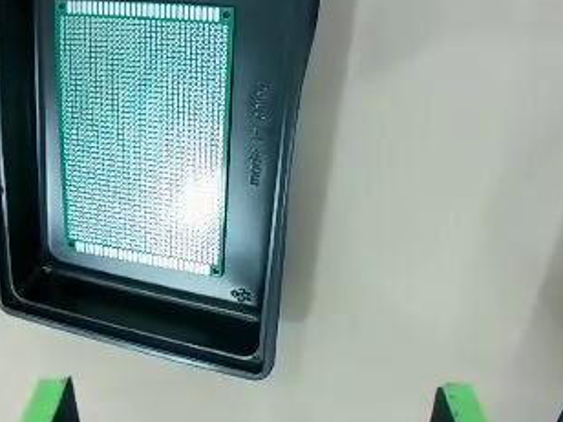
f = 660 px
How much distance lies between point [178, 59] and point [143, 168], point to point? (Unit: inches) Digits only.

2.1

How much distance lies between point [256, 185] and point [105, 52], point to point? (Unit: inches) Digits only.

3.4

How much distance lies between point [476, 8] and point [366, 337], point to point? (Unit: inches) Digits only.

5.9

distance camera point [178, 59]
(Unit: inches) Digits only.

10.2

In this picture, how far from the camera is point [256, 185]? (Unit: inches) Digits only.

10.8

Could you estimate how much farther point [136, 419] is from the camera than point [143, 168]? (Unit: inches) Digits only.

2.3

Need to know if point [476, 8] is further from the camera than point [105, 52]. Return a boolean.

False

